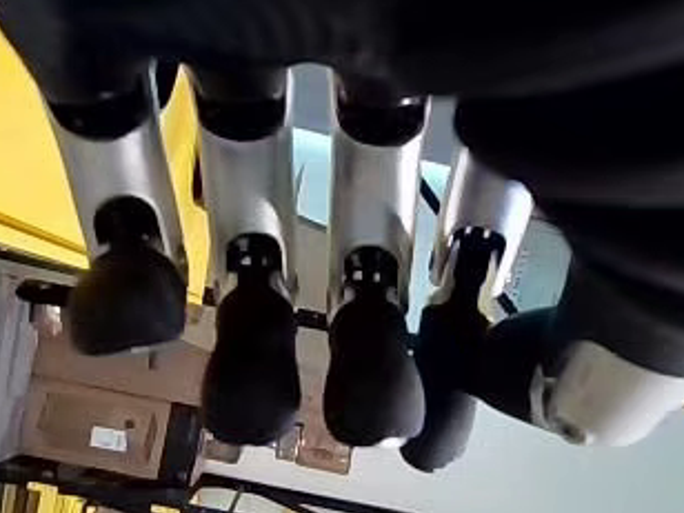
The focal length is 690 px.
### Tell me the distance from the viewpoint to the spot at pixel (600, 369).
approx. 5.5 in

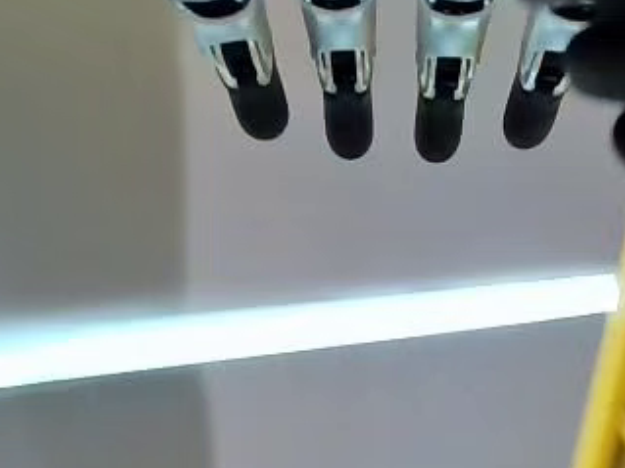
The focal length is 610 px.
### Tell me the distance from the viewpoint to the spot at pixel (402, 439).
approx. 32.9 in

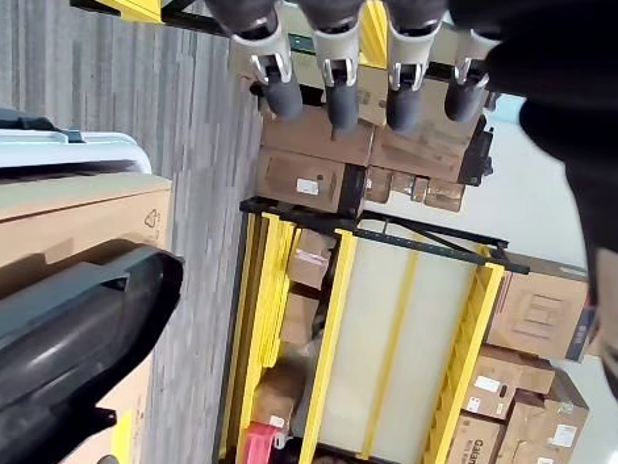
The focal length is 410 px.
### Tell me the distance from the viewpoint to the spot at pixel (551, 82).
approx. 3.0 in

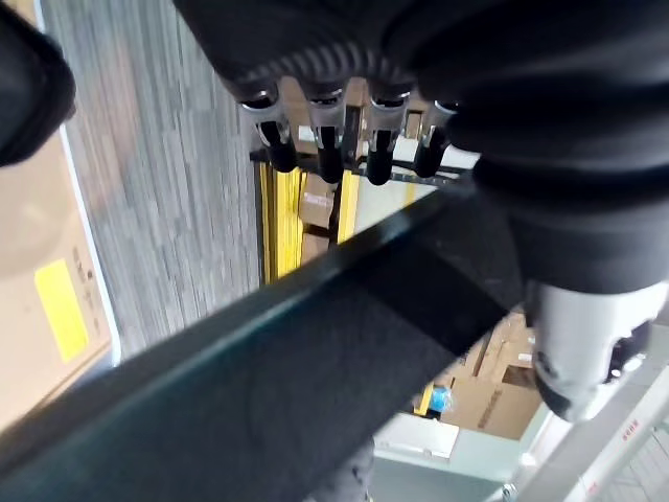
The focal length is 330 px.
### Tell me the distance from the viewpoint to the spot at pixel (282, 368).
approx. 4.4 in

